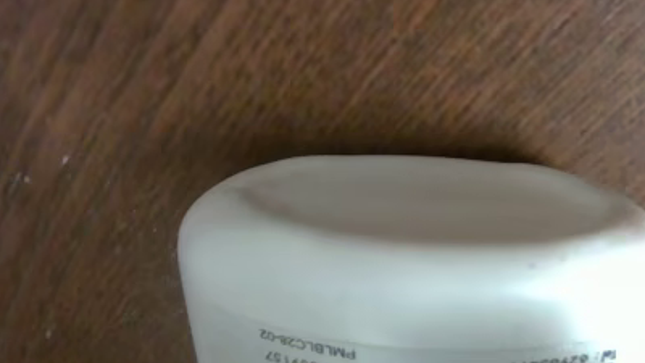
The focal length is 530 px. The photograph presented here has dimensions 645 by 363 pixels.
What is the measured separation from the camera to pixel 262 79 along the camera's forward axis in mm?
80

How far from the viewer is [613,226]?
0.057 meters

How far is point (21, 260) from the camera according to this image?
4.13 inches

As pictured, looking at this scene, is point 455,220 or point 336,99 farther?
point 336,99

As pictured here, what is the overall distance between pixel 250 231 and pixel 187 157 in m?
0.034

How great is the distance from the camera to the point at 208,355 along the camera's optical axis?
66 millimetres

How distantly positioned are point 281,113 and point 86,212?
4.1cm

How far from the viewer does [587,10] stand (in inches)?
2.65

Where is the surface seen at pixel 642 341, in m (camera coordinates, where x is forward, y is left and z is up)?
(0.058, -0.039, -0.019)

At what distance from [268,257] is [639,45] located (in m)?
0.057

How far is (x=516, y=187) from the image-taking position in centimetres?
6.8

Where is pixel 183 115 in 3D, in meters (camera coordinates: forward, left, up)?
(0.086, 0.021, 0.010)

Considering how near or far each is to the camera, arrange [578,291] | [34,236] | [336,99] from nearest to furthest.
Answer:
[578,291] → [336,99] → [34,236]

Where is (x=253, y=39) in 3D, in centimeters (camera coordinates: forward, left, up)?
(7.8, 0.9, 2.0)

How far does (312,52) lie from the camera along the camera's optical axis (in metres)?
0.077

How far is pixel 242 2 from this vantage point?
0.077m

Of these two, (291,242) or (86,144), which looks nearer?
(291,242)

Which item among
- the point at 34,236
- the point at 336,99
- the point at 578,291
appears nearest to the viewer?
the point at 578,291

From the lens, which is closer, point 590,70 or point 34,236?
point 590,70

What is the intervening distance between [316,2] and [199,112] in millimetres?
25

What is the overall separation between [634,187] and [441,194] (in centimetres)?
3.4

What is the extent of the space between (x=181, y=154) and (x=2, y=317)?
2.28 inches

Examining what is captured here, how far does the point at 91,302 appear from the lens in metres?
0.106
